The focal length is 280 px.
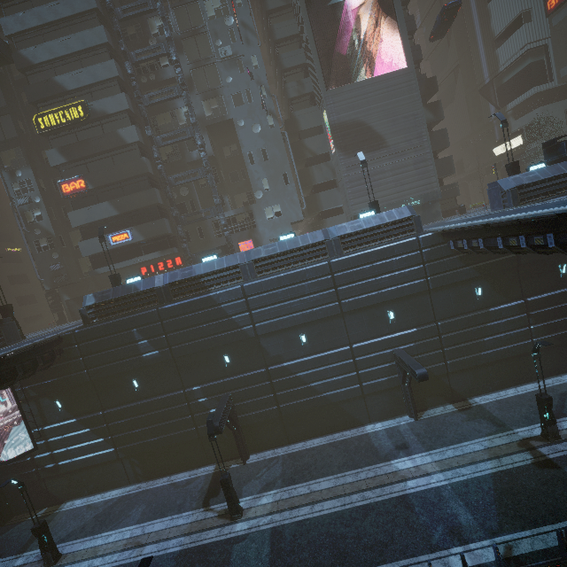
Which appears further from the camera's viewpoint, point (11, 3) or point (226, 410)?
point (11, 3)

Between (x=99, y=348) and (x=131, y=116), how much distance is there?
22.7m

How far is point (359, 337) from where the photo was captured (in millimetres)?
19469

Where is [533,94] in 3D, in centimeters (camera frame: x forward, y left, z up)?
(3572, -3153, 2383)

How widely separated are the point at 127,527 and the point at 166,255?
70.4 ft

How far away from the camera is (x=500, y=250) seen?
47.5 feet

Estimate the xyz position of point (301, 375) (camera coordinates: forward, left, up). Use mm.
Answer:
(19531, -1251, -6317)

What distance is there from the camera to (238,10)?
93.7 feet

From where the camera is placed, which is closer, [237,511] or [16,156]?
[237,511]

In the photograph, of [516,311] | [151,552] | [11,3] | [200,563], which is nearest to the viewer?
[200,563]

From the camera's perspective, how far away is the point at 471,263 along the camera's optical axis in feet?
61.3

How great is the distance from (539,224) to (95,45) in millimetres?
36950

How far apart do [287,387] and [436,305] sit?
1160 centimetres

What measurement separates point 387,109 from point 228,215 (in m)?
19.3

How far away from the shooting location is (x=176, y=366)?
65.1 ft

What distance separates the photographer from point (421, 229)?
18875mm

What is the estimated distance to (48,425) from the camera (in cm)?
2017

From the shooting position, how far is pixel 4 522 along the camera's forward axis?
66.4ft

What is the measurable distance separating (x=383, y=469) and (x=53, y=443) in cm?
2236

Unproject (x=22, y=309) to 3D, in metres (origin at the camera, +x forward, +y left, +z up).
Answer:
(38.25, 35.20, -3.53)

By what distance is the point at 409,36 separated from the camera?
100ft

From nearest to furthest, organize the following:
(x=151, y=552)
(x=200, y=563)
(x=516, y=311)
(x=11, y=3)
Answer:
1. (x=200, y=563)
2. (x=151, y=552)
3. (x=516, y=311)
4. (x=11, y=3)

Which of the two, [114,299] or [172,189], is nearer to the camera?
[114,299]
